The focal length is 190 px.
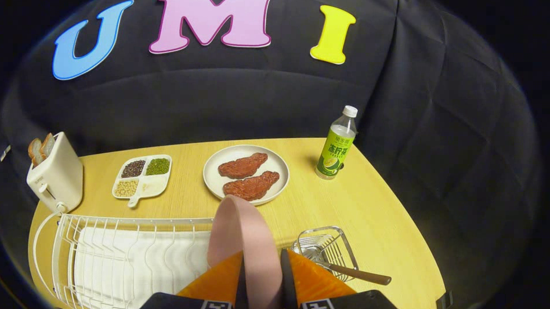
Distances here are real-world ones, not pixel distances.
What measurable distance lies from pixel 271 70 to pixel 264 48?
0.291ft

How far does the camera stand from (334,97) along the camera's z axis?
0.719 meters

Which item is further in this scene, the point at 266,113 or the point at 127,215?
the point at 266,113

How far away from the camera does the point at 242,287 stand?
3.03 inches

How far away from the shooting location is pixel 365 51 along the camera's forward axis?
60.9 cm

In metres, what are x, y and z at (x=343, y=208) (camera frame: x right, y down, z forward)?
(0.158, 0.138, 0.395)

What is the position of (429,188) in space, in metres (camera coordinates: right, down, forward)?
(0.738, 0.152, 0.673)

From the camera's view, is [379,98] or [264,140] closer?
[264,140]

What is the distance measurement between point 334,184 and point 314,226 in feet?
0.535

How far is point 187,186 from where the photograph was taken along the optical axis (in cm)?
40.2

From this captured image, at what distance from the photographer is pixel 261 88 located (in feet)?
1.916

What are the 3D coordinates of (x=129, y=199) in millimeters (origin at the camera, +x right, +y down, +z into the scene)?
(-338, 106, 333)

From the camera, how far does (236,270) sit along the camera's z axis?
3.72 inches

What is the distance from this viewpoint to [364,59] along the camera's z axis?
635 mm

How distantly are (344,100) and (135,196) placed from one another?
32.46 inches

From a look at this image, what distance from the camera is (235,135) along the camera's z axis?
0.668 metres

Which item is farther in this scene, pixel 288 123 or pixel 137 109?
pixel 288 123

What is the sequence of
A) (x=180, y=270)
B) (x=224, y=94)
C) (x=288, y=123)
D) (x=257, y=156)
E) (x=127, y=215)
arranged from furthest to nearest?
(x=288, y=123) > (x=224, y=94) > (x=257, y=156) > (x=127, y=215) > (x=180, y=270)

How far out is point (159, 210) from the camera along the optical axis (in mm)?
328

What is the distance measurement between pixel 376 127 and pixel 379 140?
0.075 meters

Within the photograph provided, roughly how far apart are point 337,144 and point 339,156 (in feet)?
0.130

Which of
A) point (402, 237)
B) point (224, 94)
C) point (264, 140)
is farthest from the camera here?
point (264, 140)

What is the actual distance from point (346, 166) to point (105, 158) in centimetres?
77.7
